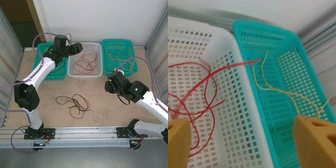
the white basket at (242, 134) less than 0.13 m from the end effector fingertips
True or false?
Answer: False
